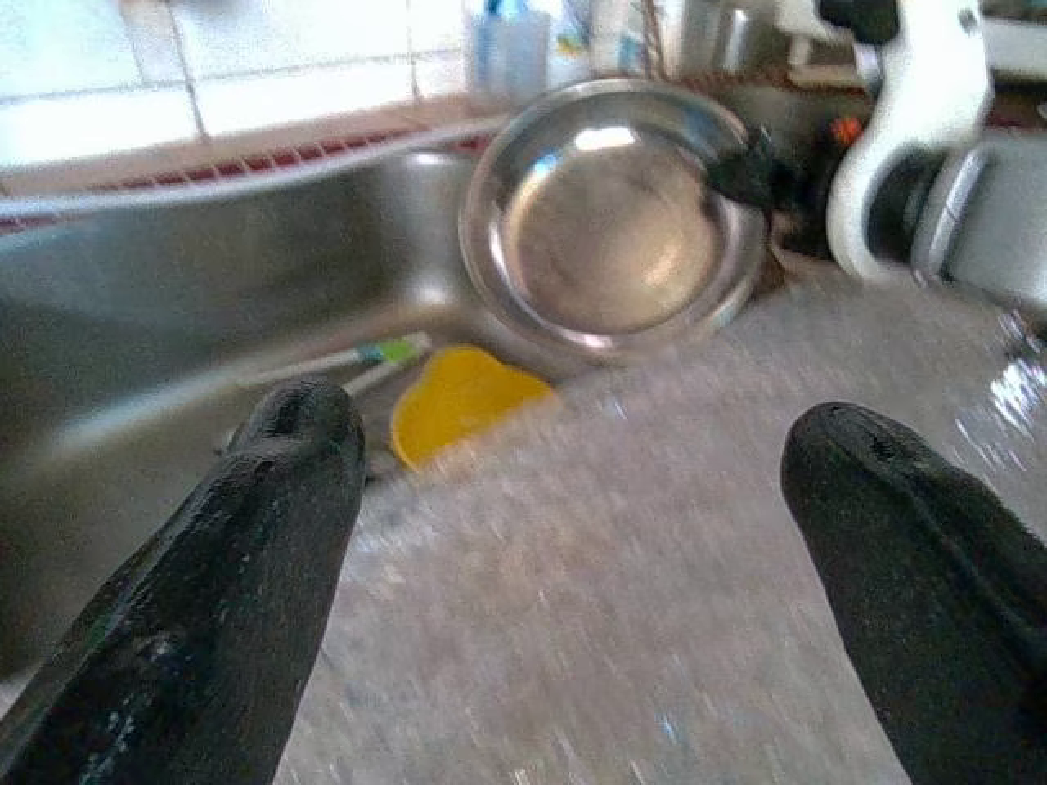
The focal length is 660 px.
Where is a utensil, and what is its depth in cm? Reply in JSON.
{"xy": [601, 249], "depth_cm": 37.3}
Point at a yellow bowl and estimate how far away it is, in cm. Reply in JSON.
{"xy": [467, 391], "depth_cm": 40.7}
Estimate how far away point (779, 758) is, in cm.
13.5
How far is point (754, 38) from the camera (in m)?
0.74
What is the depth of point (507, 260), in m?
0.37
